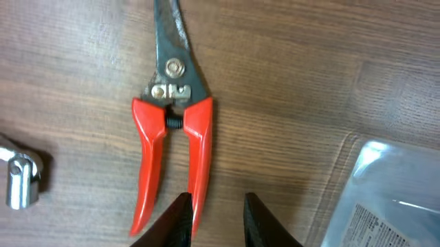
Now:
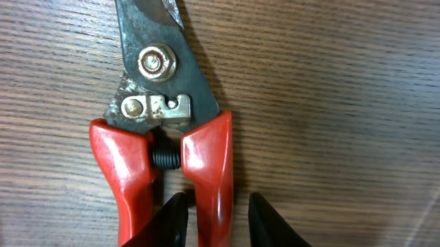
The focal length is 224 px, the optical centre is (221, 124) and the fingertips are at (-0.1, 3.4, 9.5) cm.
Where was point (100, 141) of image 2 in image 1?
[137, 109]
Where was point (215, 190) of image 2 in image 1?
[201, 142]
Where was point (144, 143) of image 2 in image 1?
[163, 112]
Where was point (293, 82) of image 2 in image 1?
[248, 85]
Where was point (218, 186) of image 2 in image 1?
[203, 139]
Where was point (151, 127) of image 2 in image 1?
[167, 104]
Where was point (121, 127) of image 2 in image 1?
[150, 102]
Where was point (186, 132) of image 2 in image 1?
[187, 107]
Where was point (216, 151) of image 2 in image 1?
[203, 118]
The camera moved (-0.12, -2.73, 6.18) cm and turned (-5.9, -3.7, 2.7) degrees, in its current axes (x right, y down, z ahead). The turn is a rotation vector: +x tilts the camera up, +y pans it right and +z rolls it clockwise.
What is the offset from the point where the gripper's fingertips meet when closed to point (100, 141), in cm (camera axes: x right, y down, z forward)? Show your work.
Match in image 1: (137, 109)
Lens distortion: small
With the camera's turn undone = (137, 109) rotated by (5.9, 3.7, -2.7) degrees = (151, 90)
Disparity in x = 151 - 100 = 51 px
Pixels from centre = 151 - 221 = -70 px
Depth = (focal length × move right - pixels from centre × move ahead) / disparity = (224 × (-0.12) - (-70) × 6.18) / 51 = (-26.88 - (-432.6)) / 51 = 405.72 / 51 = 8.0 cm
Right of the camera = (x - centre x) × depth / focal length = (100 - 221) × 8.0 / 224 = -4.3 cm
Down from the camera = (y - centre y) × depth / focal length = (141 - 124) × 8.0 / 224 = 0.6 cm
From the fingertips = (right, down, depth) - fingertips = (-4.3, 0.6, 8.0) - (-0.1, 3.4, 9.5) = (-4.2, -2.8, -1.5) cm
Is that point where the fingertips would close? no
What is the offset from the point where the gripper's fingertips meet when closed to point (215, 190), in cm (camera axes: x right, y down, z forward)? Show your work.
Match in image 1: (201, 142)
Lens distortion: small
With the camera's turn undone = (201, 142) rotated by (5.9, 3.7, -2.7) degrees = (216, 119)
Disparity in y = 119 - 190 = -71 px
Pixels from centre = 119 - 124 = -5 px
Depth = (focal length × move down - pixels from centre × move ahead) / disparity = (224 × (-2.73) - (-5) × 6.18) / (-71) = (-611.52 - (-30.9)) / (-71) = -580.62 / (-71) = 8.2 cm
Right of the camera = (x - centre x) × depth / focal length = (215 - 221) × 8.2 / 224 = -0.2 cm
Down from the camera = (y - centre y) × depth / focal length = (190 - 124) × 8.2 / 224 = 2.4 cm
From the fingertips = (right, down, depth) - fingertips = (-0.2, 2.4, 8.2) - (-0.1, 3.4, 9.5) = (-0.1, -1.0, -1.3) cm
Is that point where the fingertips would close? maybe
